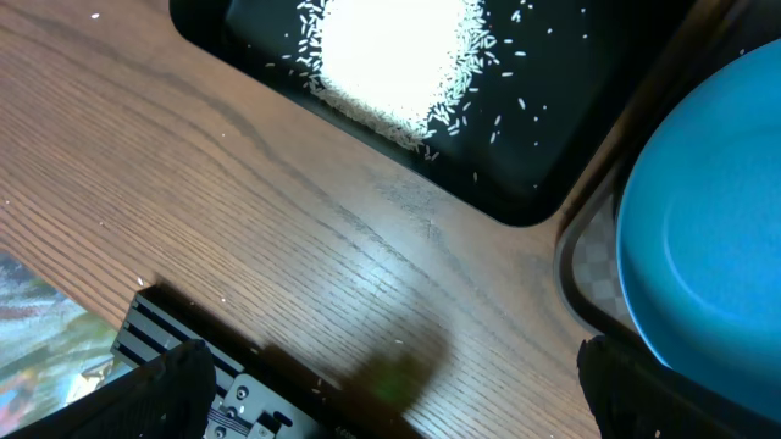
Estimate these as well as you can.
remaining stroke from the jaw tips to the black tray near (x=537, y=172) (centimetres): 17.0
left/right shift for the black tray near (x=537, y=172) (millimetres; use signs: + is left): -92
